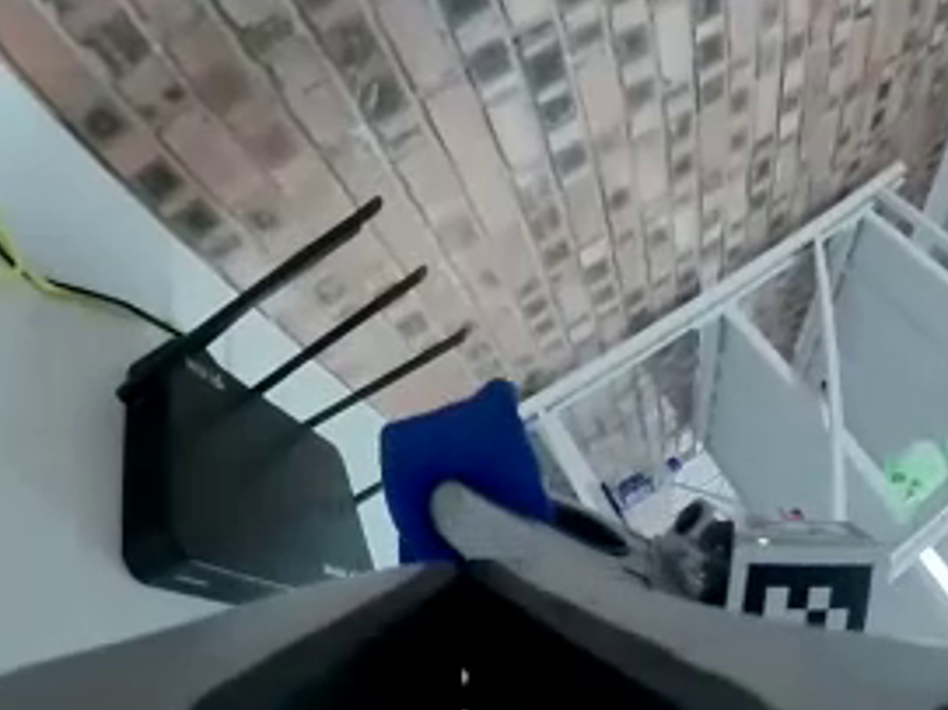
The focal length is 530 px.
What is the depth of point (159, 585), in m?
0.27
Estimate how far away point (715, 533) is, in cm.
20.0
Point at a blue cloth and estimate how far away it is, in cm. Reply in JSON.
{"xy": [477, 442], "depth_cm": 23.5}
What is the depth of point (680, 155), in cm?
78.1
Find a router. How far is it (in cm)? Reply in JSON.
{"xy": [236, 494], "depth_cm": 33.4}
